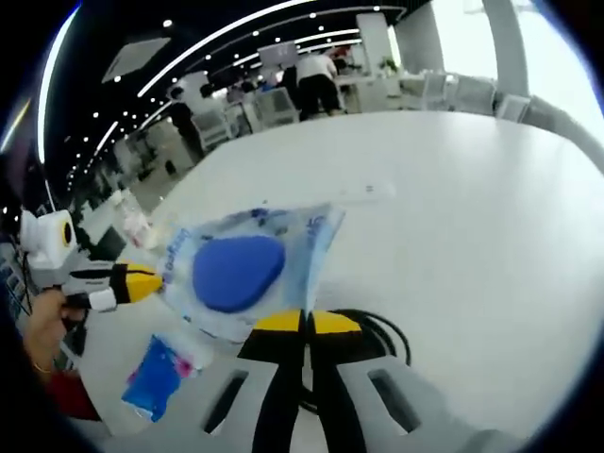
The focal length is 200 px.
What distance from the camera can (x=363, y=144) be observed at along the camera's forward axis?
0.477 meters

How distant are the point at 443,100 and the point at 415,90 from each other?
2.875 feet

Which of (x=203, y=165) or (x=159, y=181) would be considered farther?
(x=159, y=181)

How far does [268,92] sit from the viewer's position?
1.931m

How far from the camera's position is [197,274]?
178 mm

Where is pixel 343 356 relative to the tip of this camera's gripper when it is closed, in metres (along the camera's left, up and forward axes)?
(-0.003, 0.003, -0.063)

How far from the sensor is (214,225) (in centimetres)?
21.6

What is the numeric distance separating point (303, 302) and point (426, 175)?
0.334 meters

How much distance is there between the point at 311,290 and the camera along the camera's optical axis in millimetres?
126

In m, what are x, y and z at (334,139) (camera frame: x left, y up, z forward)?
(-0.084, 0.248, 0.555)

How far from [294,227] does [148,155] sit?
5671 millimetres

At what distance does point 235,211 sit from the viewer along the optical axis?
39.0 centimetres

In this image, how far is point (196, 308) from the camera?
156 mm

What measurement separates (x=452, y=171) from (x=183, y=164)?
189.35 inches

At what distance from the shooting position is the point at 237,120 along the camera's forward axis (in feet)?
9.638

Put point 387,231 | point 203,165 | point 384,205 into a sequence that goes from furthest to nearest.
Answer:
point 203,165 → point 384,205 → point 387,231

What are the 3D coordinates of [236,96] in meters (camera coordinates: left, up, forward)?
(1.177, 2.134, 2.759)

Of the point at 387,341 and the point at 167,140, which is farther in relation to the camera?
the point at 167,140

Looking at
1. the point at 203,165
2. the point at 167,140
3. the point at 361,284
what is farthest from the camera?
the point at 167,140

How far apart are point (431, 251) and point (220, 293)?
23.5cm

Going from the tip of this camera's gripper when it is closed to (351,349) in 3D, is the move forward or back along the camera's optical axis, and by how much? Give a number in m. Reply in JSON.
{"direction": "back", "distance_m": 0.058}

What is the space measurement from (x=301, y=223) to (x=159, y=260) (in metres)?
0.185

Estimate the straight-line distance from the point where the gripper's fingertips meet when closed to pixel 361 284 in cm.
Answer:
9.7

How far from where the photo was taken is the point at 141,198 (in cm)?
340.2

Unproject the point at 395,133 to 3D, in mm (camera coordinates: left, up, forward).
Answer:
(-259, 259, 498)

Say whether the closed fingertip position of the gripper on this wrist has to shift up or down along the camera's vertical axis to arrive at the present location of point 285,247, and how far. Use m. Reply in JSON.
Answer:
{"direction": "up", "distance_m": 0.036}

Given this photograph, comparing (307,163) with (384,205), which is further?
(307,163)
